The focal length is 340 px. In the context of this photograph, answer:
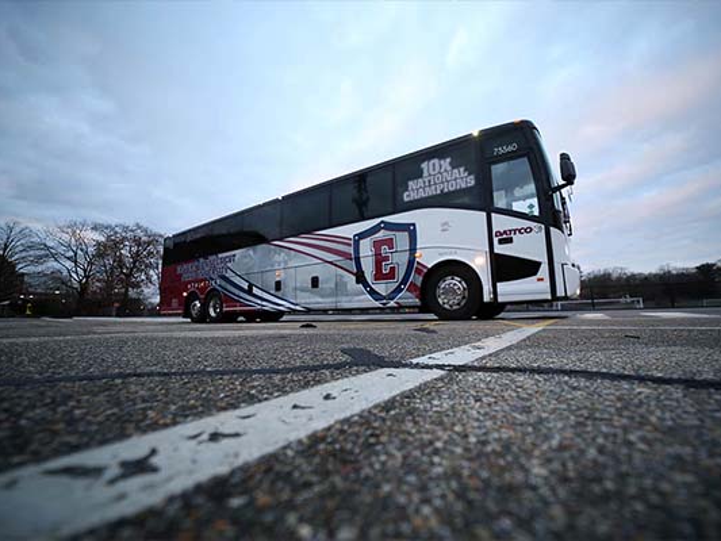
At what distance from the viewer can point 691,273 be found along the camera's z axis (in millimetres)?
34918

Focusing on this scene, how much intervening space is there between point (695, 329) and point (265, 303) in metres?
8.20

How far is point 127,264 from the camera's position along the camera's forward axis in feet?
103

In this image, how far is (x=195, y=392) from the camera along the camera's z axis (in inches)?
41.7

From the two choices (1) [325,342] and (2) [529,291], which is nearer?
(1) [325,342]

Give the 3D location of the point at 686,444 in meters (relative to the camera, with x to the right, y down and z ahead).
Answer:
(0.58, 0.31, 0.57)

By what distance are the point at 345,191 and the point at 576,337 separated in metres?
5.99

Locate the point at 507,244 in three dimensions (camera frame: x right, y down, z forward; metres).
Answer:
(2.44, -0.44, 5.39)

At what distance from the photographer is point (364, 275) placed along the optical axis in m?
6.93

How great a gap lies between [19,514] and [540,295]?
572cm

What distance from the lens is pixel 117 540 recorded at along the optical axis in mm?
387

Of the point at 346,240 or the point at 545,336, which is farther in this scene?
the point at 346,240

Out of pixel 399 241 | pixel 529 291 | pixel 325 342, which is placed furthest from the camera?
pixel 399 241

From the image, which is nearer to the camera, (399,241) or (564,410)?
(564,410)

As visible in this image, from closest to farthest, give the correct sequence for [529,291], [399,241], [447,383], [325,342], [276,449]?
[276,449] → [447,383] → [325,342] → [529,291] → [399,241]

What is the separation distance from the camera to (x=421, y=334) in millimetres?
2894

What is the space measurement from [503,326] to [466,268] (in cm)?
216

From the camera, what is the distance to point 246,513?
442mm

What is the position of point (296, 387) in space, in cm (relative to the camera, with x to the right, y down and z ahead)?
(-20, 38, 111)

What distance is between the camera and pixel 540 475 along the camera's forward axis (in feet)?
1.64

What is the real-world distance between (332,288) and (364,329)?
358 centimetres

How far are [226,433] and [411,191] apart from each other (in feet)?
20.5

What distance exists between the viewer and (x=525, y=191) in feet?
17.5
